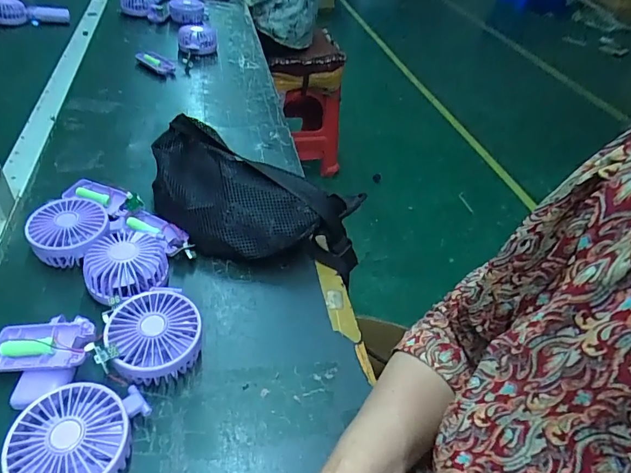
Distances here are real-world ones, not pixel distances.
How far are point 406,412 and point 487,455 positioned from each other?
0.081 meters

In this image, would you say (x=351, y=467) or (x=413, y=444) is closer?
(x=351, y=467)

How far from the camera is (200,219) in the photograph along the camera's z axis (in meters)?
0.498

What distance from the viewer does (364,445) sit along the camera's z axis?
11.92 inches

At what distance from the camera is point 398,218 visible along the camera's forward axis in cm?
192.6

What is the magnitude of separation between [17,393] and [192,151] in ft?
1.136

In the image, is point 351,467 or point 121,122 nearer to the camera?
point 351,467

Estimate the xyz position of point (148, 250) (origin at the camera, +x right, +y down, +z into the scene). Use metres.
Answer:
(-0.187, 0.016, 0.458)

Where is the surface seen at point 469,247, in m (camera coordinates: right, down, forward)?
(0.628, 0.044, 1.823)

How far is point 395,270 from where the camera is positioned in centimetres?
164.7

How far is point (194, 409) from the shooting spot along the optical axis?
1.228 ft

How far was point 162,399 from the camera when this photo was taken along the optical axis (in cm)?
37.7

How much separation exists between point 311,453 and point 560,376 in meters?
0.221

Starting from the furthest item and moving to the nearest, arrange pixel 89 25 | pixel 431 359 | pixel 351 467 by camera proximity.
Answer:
pixel 89 25 → pixel 431 359 → pixel 351 467

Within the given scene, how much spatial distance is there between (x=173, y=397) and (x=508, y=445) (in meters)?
0.276

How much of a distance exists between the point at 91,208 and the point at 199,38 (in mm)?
612

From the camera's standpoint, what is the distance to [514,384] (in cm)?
25.3

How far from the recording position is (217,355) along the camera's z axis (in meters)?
0.418

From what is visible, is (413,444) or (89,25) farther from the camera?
(89,25)

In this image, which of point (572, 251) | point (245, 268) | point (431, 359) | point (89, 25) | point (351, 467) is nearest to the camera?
point (572, 251)

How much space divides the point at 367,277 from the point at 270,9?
3.264 ft

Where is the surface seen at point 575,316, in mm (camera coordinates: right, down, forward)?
(133, 41, 233)

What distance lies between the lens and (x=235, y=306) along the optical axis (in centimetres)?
46.4
